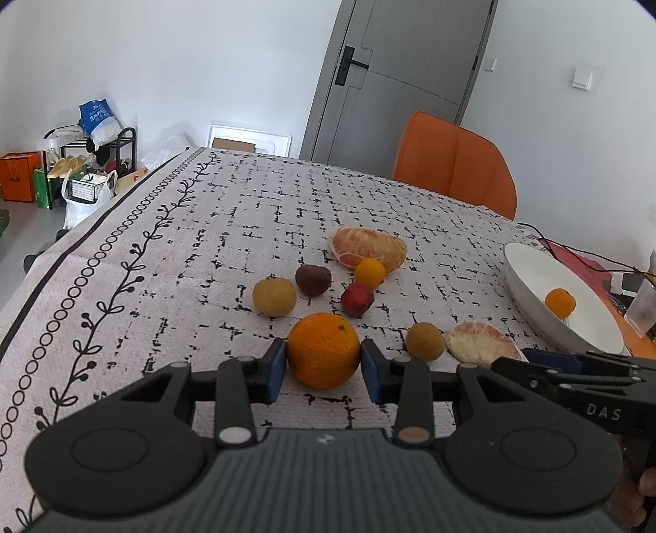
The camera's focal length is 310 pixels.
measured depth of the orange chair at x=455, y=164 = 82.1 centimetres
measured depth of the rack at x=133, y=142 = 140.0 centimetres
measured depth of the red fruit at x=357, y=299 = 20.7 centimetres
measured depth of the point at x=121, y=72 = 116.9 centimetres
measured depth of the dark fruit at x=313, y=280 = 21.5 centimetres
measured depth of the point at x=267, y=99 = 143.9 centimetres
